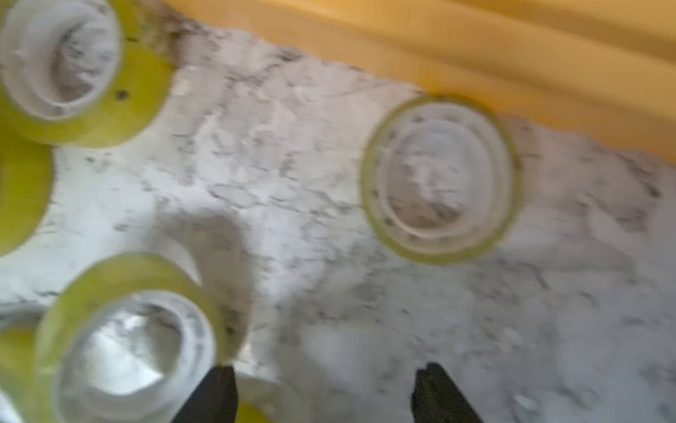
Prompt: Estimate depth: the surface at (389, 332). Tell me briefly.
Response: Relative to the camera, the surface at (389, 332) sits at a depth of 11.7 centimeters.

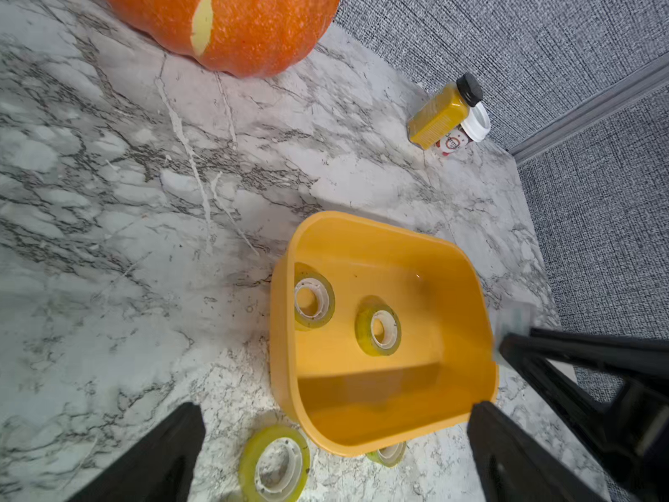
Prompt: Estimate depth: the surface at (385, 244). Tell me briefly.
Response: Relative to the camera, the surface at (385, 244) sits at a depth of 27.7 centimeters.

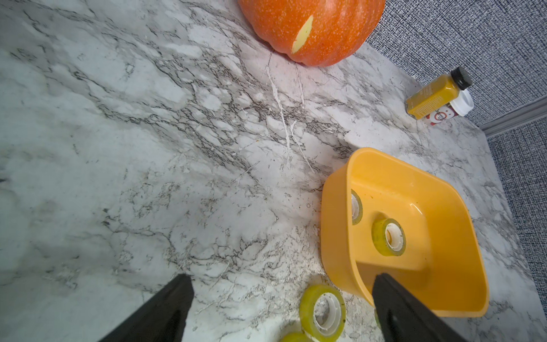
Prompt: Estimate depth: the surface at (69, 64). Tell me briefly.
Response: Relative to the camera, the surface at (69, 64) sits at a depth of 17.3 centimeters.

